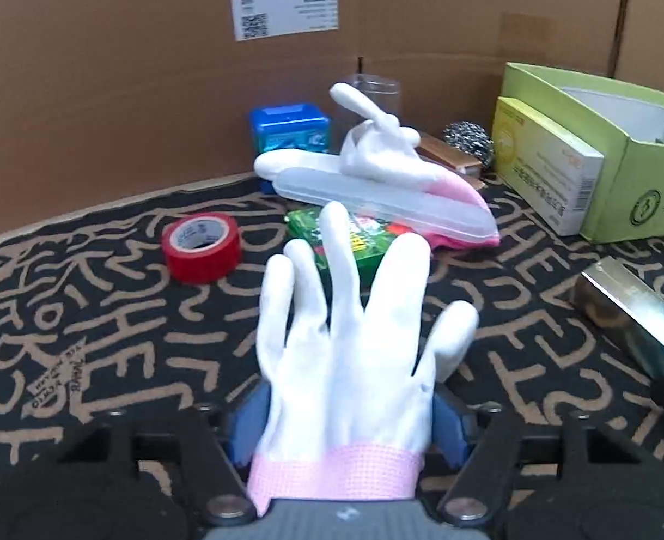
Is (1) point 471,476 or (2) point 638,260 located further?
(2) point 638,260

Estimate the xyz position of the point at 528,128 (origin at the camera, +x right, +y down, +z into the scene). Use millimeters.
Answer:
(148, -110, 272)

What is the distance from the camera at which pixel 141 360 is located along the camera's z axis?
7.05 inches

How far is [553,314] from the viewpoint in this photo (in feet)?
0.654

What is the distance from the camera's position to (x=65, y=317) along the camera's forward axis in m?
0.200

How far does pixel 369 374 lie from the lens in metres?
0.135

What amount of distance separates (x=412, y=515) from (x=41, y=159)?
1.150ft

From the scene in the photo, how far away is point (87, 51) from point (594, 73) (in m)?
0.510

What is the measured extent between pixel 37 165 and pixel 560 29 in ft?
1.666

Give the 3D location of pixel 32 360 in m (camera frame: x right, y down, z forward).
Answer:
(-0.165, 0.046, 0.175)

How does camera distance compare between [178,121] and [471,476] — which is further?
[178,121]

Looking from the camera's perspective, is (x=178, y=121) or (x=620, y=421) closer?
(x=620, y=421)

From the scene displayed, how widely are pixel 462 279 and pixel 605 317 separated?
0.280 feet

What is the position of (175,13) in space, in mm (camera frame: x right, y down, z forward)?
(-115, -187, 237)

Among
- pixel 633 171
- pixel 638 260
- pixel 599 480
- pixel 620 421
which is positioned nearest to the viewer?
pixel 599 480

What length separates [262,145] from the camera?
278mm

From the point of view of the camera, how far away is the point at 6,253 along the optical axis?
251 millimetres

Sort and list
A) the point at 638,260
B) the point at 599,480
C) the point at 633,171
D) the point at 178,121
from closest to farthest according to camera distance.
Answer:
the point at 599,480 → the point at 633,171 → the point at 638,260 → the point at 178,121

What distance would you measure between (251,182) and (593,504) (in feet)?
0.996

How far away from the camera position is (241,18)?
0.255 metres

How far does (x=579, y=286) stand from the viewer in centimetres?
19.4

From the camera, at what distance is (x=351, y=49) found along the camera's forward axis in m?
0.294
